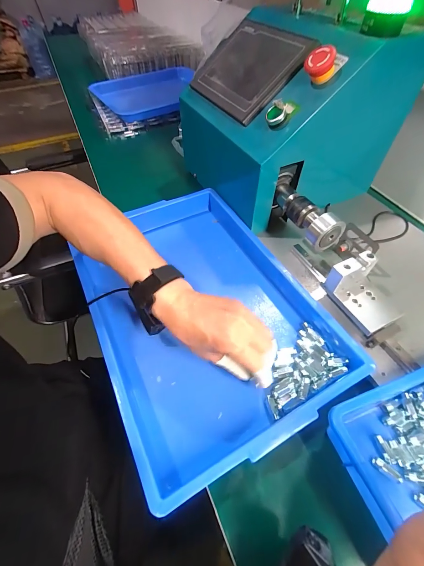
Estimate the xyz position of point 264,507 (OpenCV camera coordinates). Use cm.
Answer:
(5.4, 23.4, 28.7)

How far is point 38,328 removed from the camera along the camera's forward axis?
2.707 feet

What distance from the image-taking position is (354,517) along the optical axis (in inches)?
10.96

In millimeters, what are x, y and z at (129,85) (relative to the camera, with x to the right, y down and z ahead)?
(-289, -689, 916)

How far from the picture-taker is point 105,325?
1.242 ft

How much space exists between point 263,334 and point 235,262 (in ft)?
0.67

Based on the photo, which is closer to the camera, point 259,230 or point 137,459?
point 137,459

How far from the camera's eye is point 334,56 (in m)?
0.34

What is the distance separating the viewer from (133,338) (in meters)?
0.38

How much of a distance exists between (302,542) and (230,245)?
40.4cm

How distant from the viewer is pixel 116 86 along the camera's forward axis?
908 mm

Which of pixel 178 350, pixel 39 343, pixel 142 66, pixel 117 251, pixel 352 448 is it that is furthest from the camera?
pixel 142 66

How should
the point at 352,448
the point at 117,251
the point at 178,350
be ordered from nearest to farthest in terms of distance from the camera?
the point at 352,448, the point at 117,251, the point at 178,350

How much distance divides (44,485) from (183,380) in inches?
6.70

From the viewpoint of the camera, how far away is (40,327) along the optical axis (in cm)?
82.8

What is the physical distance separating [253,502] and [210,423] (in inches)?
3.40

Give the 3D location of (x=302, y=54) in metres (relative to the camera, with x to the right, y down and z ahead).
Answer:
(0.132, -0.332, 0.381)

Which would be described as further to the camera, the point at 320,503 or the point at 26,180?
the point at 26,180

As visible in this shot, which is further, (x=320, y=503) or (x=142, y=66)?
(x=142, y=66)

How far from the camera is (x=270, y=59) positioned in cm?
40.4

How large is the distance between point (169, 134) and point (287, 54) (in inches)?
20.45

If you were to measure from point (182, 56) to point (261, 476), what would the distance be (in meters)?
1.28

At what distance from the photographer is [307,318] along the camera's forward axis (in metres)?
0.41
